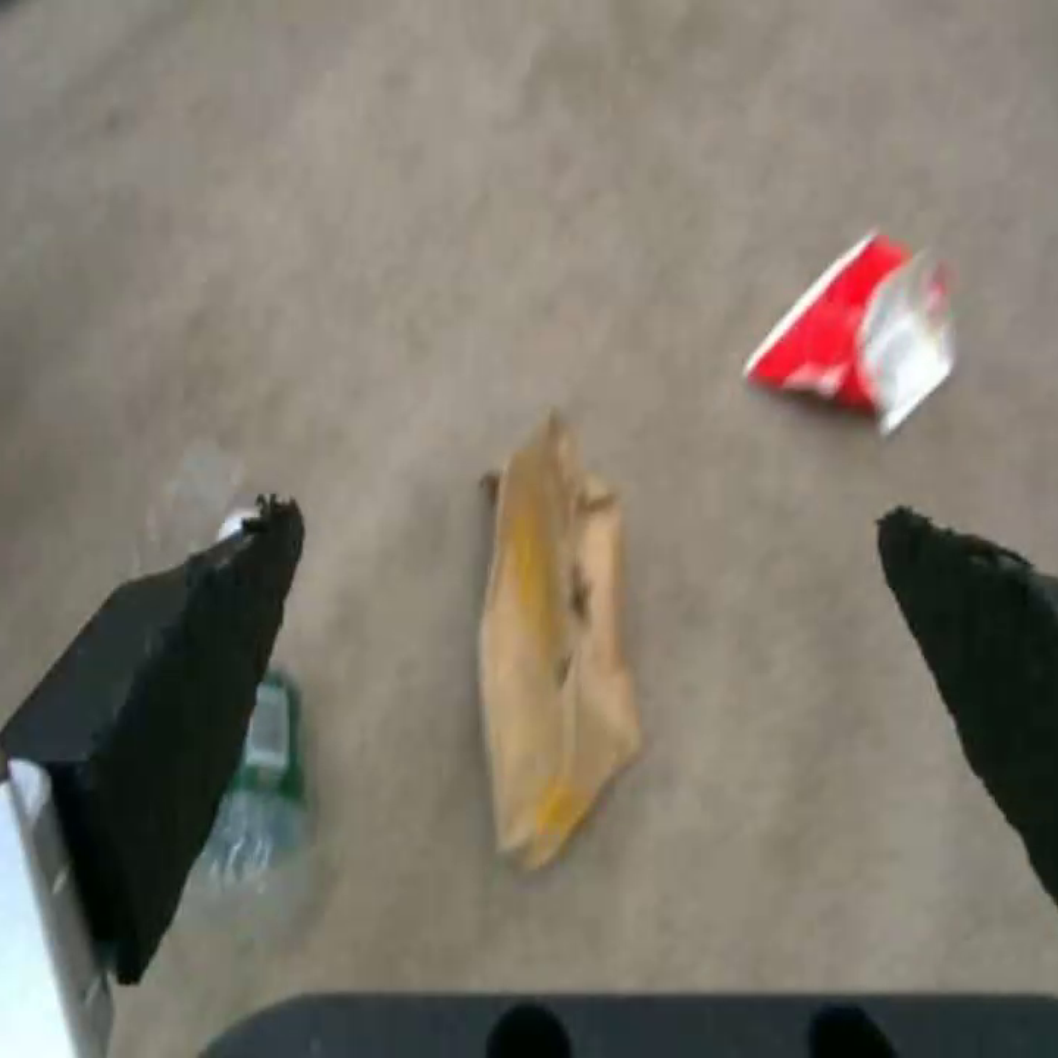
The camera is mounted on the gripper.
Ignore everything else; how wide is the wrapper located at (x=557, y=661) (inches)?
roughly 3.2 in
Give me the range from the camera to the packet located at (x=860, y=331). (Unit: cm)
roughly 49.9 cm
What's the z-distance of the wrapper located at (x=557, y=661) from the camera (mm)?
roughly 369 mm
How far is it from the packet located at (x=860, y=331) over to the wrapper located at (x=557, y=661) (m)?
roughly 0.296 m
